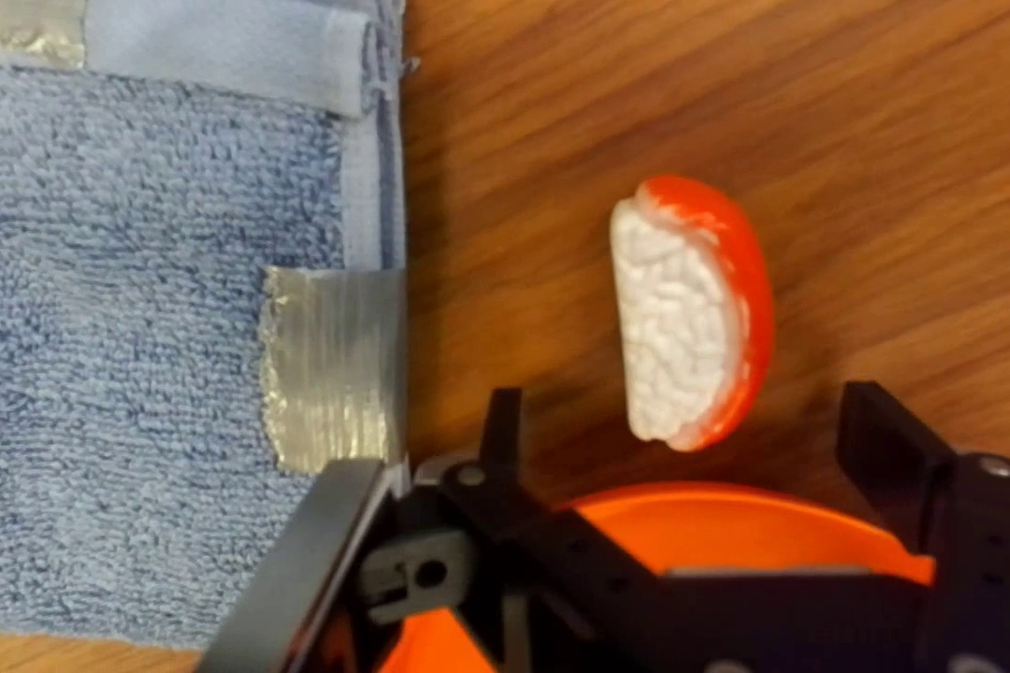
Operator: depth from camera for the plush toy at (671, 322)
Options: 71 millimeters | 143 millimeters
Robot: 143 millimeters
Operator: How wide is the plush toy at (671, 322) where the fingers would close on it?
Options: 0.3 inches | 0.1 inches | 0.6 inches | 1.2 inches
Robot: 1.2 inches
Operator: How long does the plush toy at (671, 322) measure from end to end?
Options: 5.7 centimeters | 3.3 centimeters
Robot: 5.7 centimeters
